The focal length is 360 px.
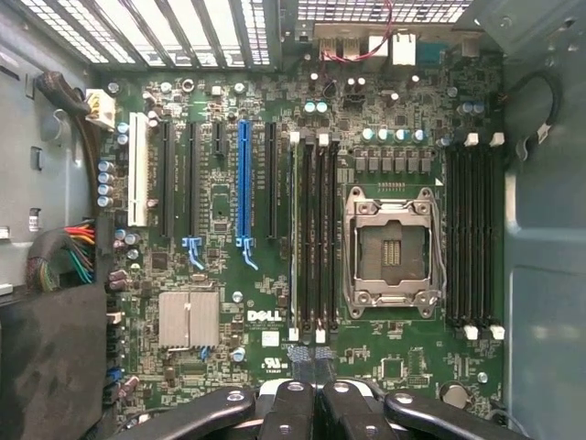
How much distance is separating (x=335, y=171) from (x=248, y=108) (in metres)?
0.087

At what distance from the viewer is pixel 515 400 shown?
27.6 centimetres

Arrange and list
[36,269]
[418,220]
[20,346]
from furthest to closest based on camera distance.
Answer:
[418,220] > [36,269] > [20,346]

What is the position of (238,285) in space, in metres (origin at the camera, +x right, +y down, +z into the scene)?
(-0.043, 0.049, 0.287)

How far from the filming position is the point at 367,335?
0.288m

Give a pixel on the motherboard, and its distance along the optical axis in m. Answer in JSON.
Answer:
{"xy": [413, 366], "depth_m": 0.288}

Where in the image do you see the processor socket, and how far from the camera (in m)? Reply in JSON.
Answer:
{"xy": [390, 247], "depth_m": 0.287}

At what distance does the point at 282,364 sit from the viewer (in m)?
0.286

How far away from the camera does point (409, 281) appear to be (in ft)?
0.930

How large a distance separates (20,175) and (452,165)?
0.301 m

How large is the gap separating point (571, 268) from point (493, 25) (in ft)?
0.540

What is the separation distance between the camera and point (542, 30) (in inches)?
8.47

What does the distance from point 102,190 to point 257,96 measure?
14.2 cm

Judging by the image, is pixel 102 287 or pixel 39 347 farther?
pixel 102 287

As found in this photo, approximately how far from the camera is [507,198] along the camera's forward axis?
0.291 metres

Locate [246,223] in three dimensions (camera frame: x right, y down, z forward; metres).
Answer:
(-0.035, -0.001, 0.282)

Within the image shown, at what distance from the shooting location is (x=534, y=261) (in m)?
0.258

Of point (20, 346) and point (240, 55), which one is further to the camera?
point (240, 55)

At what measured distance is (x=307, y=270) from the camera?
285 millimetres
